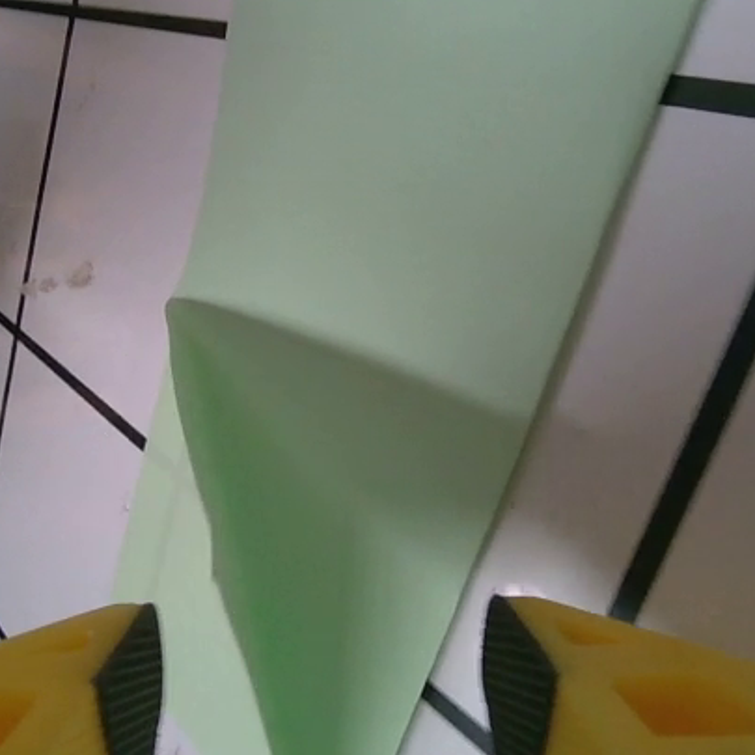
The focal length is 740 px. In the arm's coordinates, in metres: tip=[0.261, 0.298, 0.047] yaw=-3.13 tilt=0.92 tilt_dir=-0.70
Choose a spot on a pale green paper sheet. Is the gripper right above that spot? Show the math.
Pale green paper sheet: at (446, 79)
Where the gripper would land: (480, 592)
Gap right in the picture ≈ -0.001 m
Gap up in the picture ≈ 0.084 m
Picture right, in the arm's axes = (cos(yaw), sin(yaw)) = (cos(-3.13), sin(-3.13)) = (-1.000, -0.012)
Picture up, in the arm's axes = (-sin(yaw), cos(yaw)) = (0.012, -1.000)
Move = gap right · picture right + gap up · picture up = -0.001 · (-1.000, -0.012) + 0.084 · (0.012, -1.000) = (0.002, -0.084) m
Target = tip + move = (0.261, 0.298) + (0.002, -0.084) = (0.263, 0.214) m
Length of the move = √(0.002² + (-0.084)²) = 0.084 m
Lined up (within 0.02 m)? 0.084 ≥ 0.02, so no
